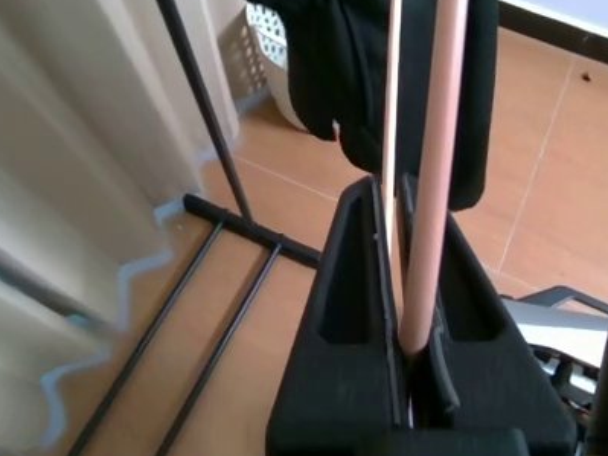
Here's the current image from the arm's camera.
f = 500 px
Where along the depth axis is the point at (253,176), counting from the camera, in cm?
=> 139.6 centimetres
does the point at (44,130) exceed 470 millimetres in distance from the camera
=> yes
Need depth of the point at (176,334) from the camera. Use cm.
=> 121.6 centimetres
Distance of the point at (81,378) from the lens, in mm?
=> 1189 millimetres
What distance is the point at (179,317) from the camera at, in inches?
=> 48.5 inches
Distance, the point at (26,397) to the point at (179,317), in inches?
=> 13.2 inches
